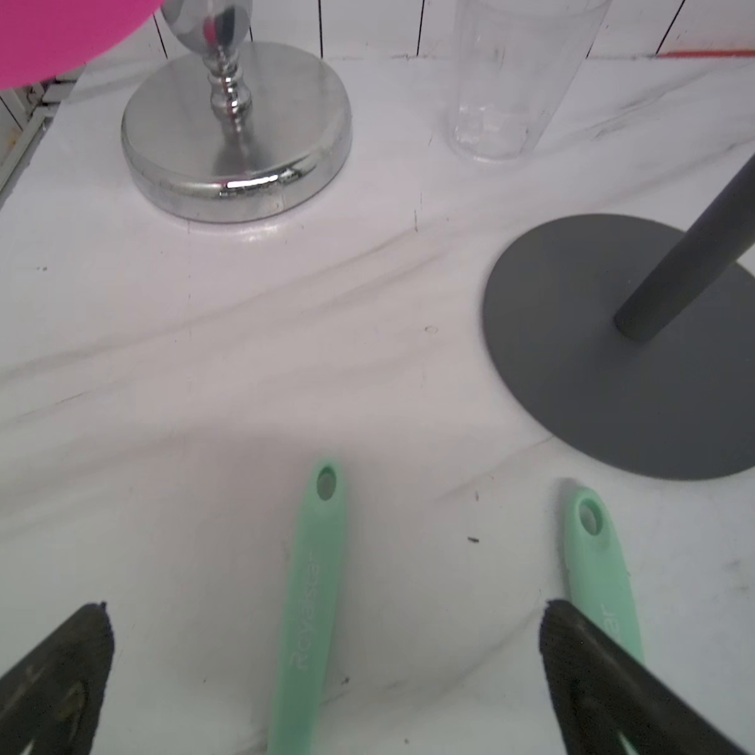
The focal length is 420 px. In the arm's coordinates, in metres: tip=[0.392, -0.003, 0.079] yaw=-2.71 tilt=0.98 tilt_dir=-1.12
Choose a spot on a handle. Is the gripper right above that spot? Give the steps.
Handle: pixel (307, 620)
Where the gripper would land: (324, 624)
Error right in the image ≈ -0.006 m
Error up in the image ≈ 0.002 m
Image right, in the arm's axes = (cos(yaw), sin(yaw)) = (cos(-2.71), sin(-2.71)) = (-0.908, -0.418)
Image up, in the arm's axes = (-sin(yaw), cos(yaw)) = (0.418, -0.908)
Move = error right × image right + error up × image up = -0.006 × (-0.908, -0.418) + 0.002 × (0.418, -0.908) = (0.006, 0.001) m
New position = tip + move = (0.392, -0.003) + (0.006, 0.001) = (0.398, -0.002) m
Length of the move = √(0.006² + 0.001²) = 0.006 m
Lined up (within 0.02 m)? 0.006 < 0.02, so yes
